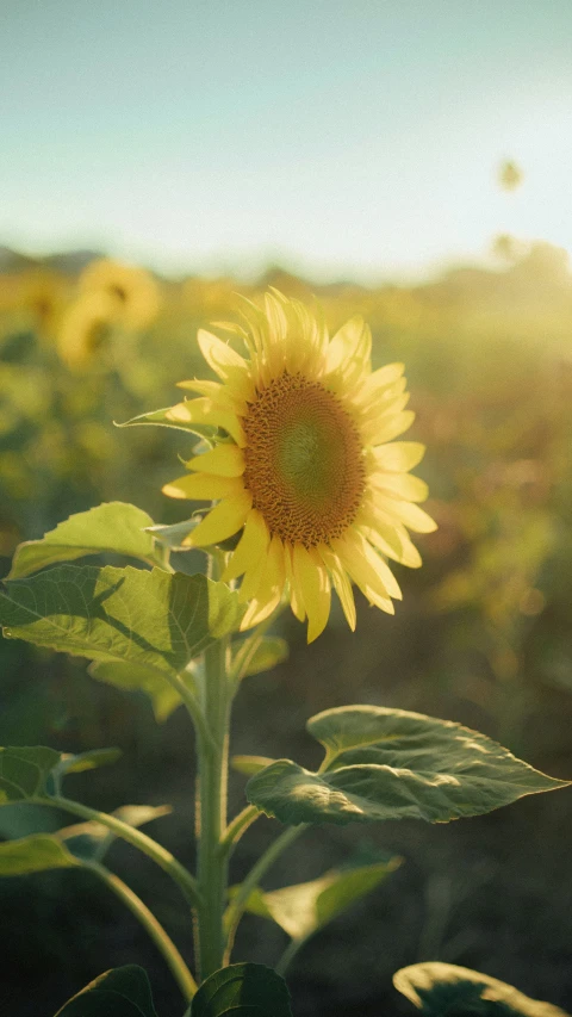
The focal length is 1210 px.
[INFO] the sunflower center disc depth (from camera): 0.563 m.
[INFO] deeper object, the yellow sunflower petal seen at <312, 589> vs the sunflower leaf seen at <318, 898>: The sunflower leaf.
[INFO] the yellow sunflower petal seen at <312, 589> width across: 0.013 m.
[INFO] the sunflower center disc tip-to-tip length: 0.081 m.
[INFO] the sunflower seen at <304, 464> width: 0.160 m.
